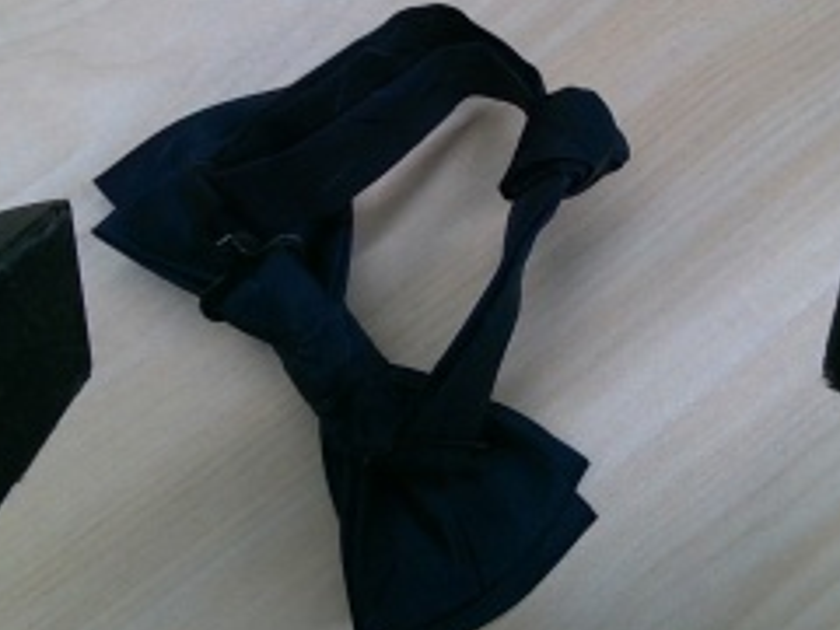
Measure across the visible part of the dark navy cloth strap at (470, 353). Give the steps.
Physical size ~ 10.5 cm
Opposite edges: (297, 85), (582, 526)
Size in the image = sqrt((582 - 297)**2 + (526 - 85)**2) = 525 px
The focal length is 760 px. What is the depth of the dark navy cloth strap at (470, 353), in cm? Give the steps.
Depth = focal length * physical size / size in the image = 760 * 10.5 / 525 = 15.2 cm
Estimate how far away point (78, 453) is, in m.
0.155
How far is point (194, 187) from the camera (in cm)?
14.4
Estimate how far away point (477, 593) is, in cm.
14.6
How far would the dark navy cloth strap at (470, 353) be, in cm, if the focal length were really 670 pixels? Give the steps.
Depth = focal length * physical size / size in the image = 670 * 10.5 / 525 = 13.4 cm
